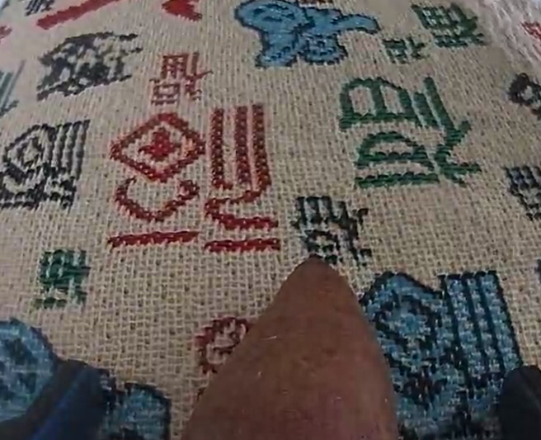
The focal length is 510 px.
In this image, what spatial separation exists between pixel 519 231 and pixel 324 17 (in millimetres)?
126

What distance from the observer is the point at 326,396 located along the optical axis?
0.258 feet

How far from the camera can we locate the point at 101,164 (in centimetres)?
15.8

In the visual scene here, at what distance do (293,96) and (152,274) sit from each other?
0.269 feet

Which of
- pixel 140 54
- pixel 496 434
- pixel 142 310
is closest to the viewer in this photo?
pixel 496 434

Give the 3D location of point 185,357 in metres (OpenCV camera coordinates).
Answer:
(-0.021, 0.033, 0.117)

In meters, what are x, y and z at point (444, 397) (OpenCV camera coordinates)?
(0.040, 0.041, 0.108)

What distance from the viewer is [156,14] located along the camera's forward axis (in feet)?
0.71

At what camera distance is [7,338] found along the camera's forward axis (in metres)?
0.12

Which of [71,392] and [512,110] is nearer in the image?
[71,392]

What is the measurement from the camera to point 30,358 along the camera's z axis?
0.12 metres

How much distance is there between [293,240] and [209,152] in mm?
43

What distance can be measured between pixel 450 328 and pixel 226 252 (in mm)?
61

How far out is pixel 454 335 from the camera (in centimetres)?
11.7

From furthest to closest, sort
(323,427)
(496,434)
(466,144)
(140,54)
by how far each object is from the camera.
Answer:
(140,54) → (466,144) → (496,434) → (323,427)

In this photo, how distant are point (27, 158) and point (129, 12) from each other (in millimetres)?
96

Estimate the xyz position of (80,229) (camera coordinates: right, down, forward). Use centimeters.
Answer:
(-5.6, 0.3, 14.2)

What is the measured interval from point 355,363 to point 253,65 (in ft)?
0.44

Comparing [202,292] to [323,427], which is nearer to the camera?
[323,427]

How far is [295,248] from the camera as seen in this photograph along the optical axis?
0.444 ft

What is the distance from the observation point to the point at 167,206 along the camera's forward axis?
14.6cm

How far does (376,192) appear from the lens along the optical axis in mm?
146

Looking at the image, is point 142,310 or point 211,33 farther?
point 211,33
